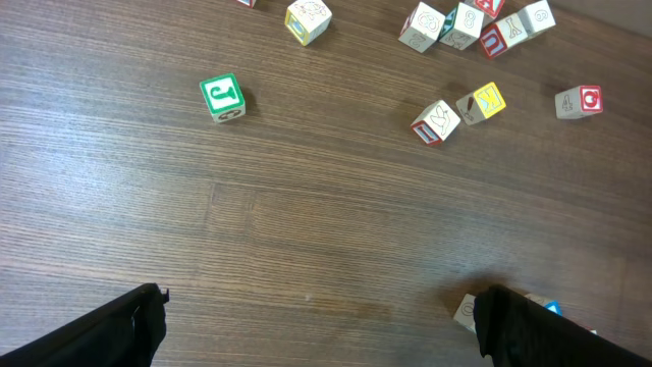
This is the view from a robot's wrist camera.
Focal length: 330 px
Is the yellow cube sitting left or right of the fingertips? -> right
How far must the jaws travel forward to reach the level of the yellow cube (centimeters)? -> 26.6
